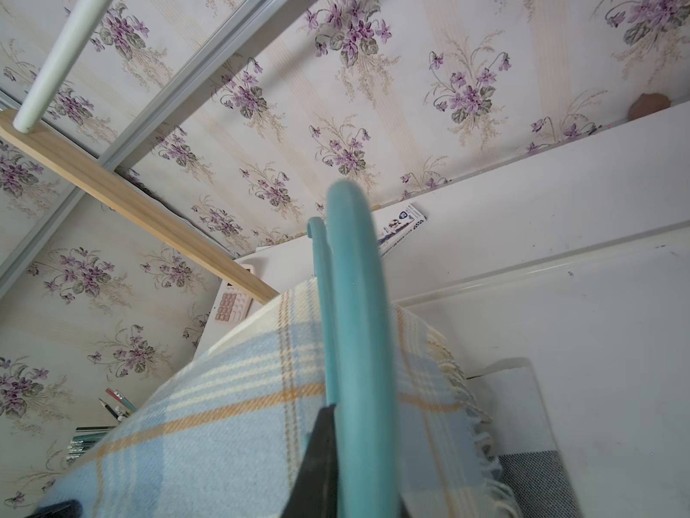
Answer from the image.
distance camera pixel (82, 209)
65.1 centimeters
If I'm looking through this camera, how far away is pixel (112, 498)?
20.2 centimeters
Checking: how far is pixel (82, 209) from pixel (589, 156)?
98.5 centimeters
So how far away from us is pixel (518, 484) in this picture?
28.9 centimeters
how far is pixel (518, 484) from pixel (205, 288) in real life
83.6 centimeters
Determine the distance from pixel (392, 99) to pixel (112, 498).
55.3 centimeters
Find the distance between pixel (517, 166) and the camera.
49.0 centimeters
